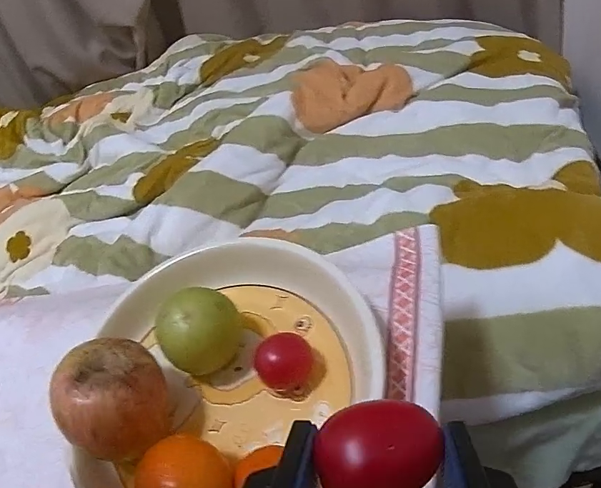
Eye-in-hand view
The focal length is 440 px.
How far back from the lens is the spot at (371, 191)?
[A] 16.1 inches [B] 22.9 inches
[B] 22.9 inches
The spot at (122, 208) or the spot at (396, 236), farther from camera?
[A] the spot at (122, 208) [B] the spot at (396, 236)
[A] the spot at (122, 208)
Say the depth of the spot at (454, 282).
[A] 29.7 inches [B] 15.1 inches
[B] 15.1 inches
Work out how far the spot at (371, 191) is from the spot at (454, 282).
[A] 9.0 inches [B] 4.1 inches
[A] 9.0 inches
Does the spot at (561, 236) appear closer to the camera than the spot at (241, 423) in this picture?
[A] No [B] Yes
[A] No
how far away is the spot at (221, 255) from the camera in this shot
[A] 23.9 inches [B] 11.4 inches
[B] 11.4 inches
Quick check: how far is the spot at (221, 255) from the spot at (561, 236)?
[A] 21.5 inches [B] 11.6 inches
[B] 11.6 inches
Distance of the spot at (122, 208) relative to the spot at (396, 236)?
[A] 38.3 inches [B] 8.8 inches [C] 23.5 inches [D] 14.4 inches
[C] 23.5 inches
